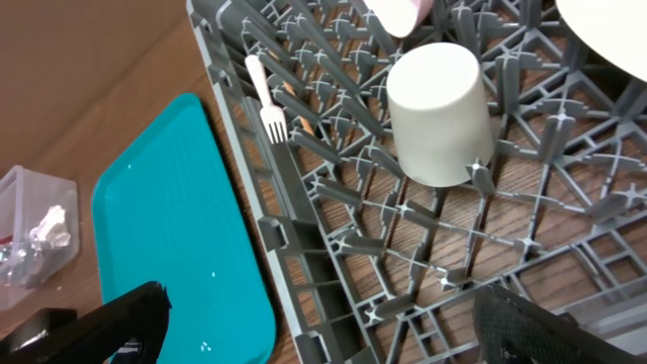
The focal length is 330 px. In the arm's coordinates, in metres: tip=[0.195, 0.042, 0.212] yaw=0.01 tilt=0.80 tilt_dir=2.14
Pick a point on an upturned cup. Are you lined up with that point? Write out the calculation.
Upturned cup: pixel (436, 115)
Spot straight below the gripper: (441, 271)
Error right in the image ≈ 0.019 m
Error up in the image ≈ 0.097 m
Image right, in the arm's axes = (cos(yaw), sin(yaw)) = (cos(0.01), sin(0.01)) = (1.000, 0.010)
Image up, in the arm's axes = (-sin(yaw), cos(yaw)) = (-0.010, 1.000)
Move = error right * image right + error up * image up = 0.019 * (1.000, 0.010) + 0.097 * (-0.010, 1.000) = (0.018, 0.097) m
Target = tip + move = (0.195, 0.042) + (0.018, 0.097) = (0.213, 0.139) m
Distance to move = sqrt(0.018^2 + 0.097^2) = 0.099 m
Lined up (within 0.02 m)? 0.099 >= 0.02, so no
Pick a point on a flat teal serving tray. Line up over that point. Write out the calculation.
Flat teal serving tray: pixel (173, 232)
Spot straight below the gripper: (441, 271)
Error right in the image ≈ -0.372 m
Error up in the image ≈ 0.042 m
Image right, in the arm's axes = (cos(yaw), sin(yaw)) = (cos(0.01), sin(0.01)) = (1.000, 0.010)
Image up, in the arm's axes = (-sin(yaw), cos(yaw)) = (-0.010, 1.000)
Move = error right * image right + error up * image up = -0.372 * (1.000, 0.010) + 0.042 * (-0.010, 1.000) = (-0.372, 0.038) m
Target = tip + move = (0.195, 0.042) + (-0.372, 0.038) = (-0.177, 0.080) m
Distance to move = sqrt((-0.372)^2 + 0.038^2) = 0.374 m
Already lined up (within 0.02 m)? 0.374 >= 0.02, so no
